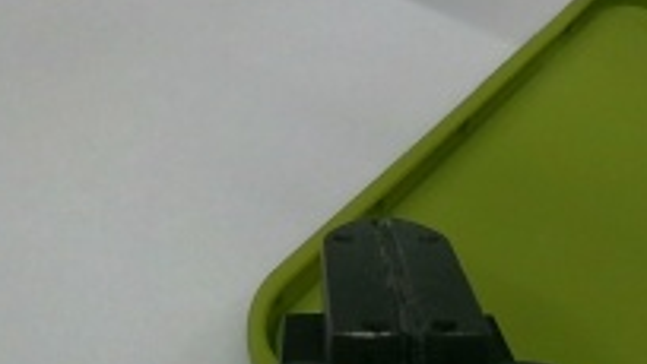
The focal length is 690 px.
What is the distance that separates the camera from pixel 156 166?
157mm

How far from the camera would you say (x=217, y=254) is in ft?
0.467

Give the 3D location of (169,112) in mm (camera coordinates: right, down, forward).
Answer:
(-37, -17, 168)

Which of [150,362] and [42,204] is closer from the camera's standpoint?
[150,362]

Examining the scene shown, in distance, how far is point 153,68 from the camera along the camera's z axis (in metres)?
0.177

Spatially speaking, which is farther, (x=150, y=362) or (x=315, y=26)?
(x=315, y=26)

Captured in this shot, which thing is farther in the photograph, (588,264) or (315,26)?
(315,26)

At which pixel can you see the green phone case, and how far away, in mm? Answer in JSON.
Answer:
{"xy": [616, 191], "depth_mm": 155}

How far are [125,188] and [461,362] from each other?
100 mm

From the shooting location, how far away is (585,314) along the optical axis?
0.443 feet

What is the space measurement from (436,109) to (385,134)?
0.016 m

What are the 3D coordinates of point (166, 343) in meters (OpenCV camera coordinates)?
(-0.030, 0.031, 0.130)

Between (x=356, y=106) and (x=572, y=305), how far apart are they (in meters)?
0.069

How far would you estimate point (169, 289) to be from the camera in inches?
5.40

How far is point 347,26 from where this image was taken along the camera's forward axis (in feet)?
0.619

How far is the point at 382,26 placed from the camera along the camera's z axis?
189mm

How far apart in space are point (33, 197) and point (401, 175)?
3.17 inches

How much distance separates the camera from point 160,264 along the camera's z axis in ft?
0.463
